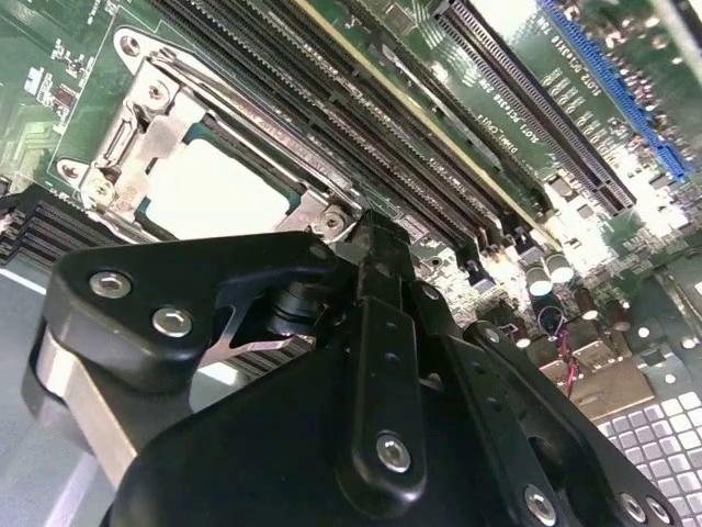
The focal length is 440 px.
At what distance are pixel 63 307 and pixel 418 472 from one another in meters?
0.061

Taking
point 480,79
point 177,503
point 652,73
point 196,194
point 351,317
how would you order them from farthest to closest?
point 196,194 → point 480,79 → point 351,317 → point 652,73 → point 177,503

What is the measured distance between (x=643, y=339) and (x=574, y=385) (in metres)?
0.034

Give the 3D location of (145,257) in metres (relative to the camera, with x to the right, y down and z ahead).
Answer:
(-0.039, -0.001, 0.083)

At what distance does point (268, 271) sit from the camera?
9.9 cm

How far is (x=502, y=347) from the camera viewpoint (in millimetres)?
117

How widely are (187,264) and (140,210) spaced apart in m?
0.088

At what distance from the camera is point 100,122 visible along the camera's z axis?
0.474 ft

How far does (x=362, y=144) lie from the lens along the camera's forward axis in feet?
0.466

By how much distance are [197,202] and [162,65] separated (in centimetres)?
4.5

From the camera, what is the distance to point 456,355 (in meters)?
0.096

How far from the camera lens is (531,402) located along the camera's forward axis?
0.103 meters

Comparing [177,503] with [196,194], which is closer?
[177,503]

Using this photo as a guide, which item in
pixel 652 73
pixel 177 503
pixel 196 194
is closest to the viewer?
pixel 177 503

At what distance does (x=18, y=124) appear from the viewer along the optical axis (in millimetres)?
147

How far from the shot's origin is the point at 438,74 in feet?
0.417

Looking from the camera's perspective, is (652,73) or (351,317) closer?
(652,73)

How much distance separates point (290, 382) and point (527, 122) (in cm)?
10.9

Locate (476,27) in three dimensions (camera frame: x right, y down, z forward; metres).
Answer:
(0.033, -0.061, 0.113)

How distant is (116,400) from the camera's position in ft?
0.222

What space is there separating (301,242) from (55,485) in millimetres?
136

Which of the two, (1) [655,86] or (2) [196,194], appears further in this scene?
(2) [196,194]

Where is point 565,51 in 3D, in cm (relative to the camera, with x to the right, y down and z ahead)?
(6.1, -5.9, 12.1)
